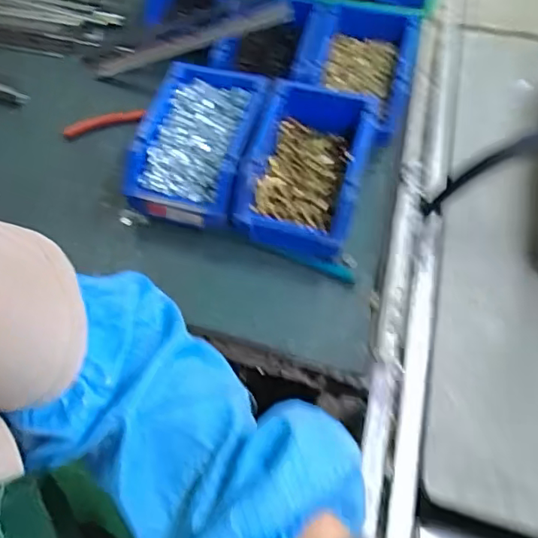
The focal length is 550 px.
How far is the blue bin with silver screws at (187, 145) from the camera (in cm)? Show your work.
Edges: (213, 68), (165, 221)
Physical size ~ 16.2 cm
Apparent size = sqrt((213 - 165)**2 + (221 - 68)**2) = 160 px
Depth = focal length * physical size / apparent size = 550 * 16.2 / 160 = 55.7 cm
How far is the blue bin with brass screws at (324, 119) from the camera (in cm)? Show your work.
Edges: (324, 88), (278, 252)
Physical size ~ 16.3 cm
Apparent size = sqrt((324 - 278)**2 + (252 - 88)**2) = 170 px
Depth = focal length * physical size / apparent size = 550 * 16.3 / 170 = 52.7 cm
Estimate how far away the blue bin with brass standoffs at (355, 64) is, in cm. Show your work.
Edges: (407, 14), (377, 145)
Physical size ~ 15.0 cm
Apparent size = sqrt((407 - 377)**2 + (145 - 14)**2) = 134 px
Depth = focal length * physical size / apparent size = 550 * 15.0 / 134 = 61.6 cm
